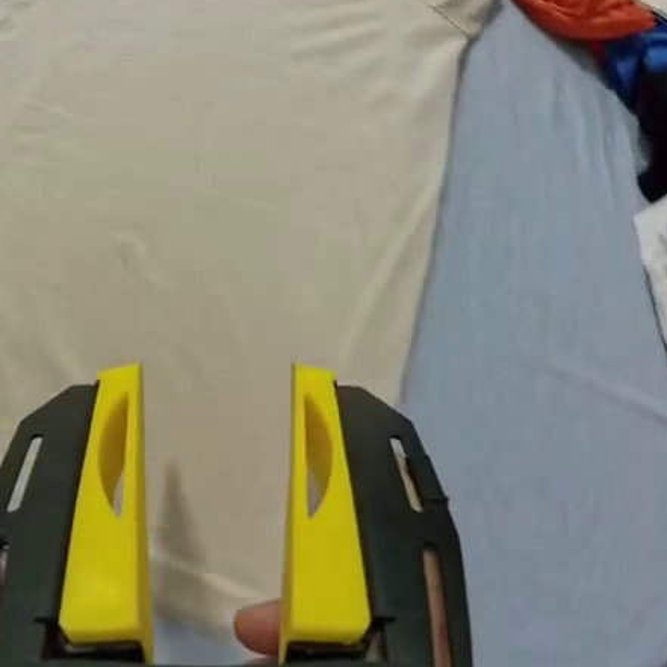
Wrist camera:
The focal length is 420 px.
The spot at pixel (312, 312) is how far from the camera?
Answer:
~0.285 m
If you stretched a string from the spot at pixel (428, 271) straight to the spot at pixel (519, 177), how long would it be?
Answer:
~0.148 m
How far off is the spot at pixel (260, 118) from the spot at pixel (177, 144)?
Answer:
~0.072 m
Give the depth of the spot at pixel (545, 221) relative to the camera.
Answer:
~0.357 m
